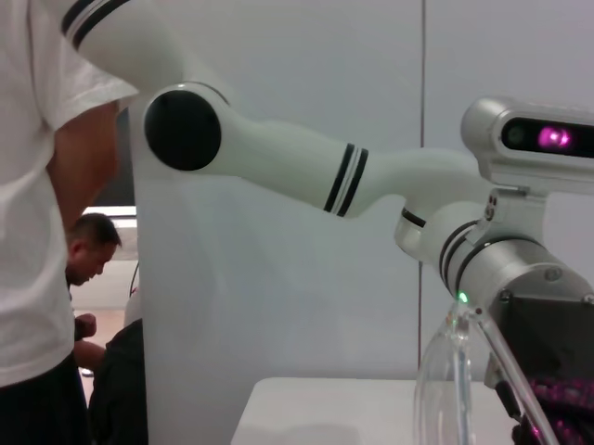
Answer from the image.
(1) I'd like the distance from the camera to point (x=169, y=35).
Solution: Approximately 0.439 m.
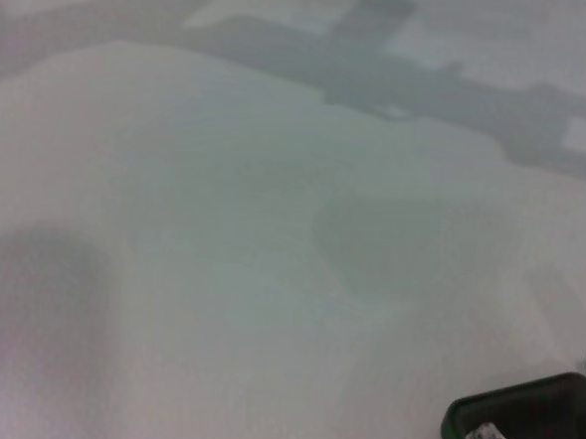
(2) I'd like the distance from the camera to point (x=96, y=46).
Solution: Approximately 0.404 m.
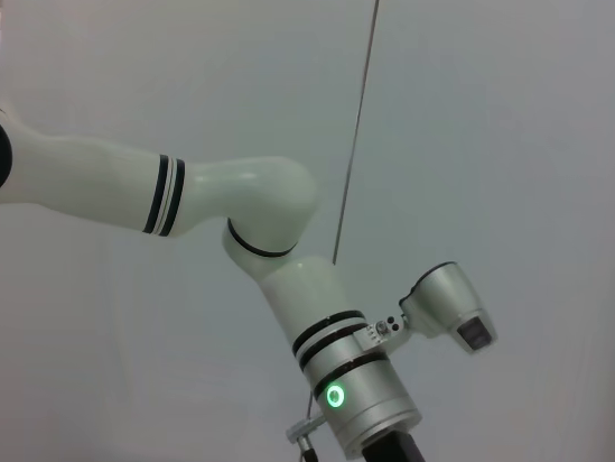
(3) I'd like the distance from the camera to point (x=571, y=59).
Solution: Approximately 0.742 m.
